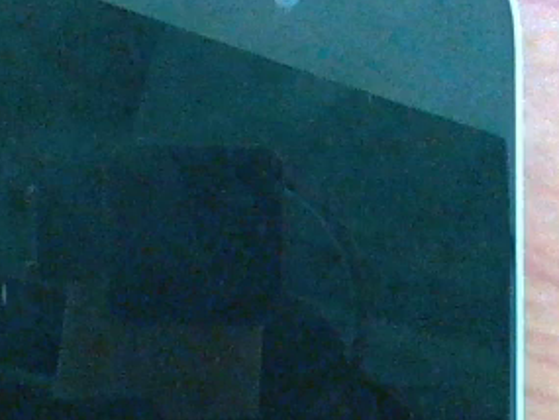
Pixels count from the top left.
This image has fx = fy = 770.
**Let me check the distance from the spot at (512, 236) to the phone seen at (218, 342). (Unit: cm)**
~3.8 centimetres

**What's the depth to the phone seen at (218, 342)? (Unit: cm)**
~9.0 centimetres

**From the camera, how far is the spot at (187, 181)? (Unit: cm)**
~9.1 centimetres

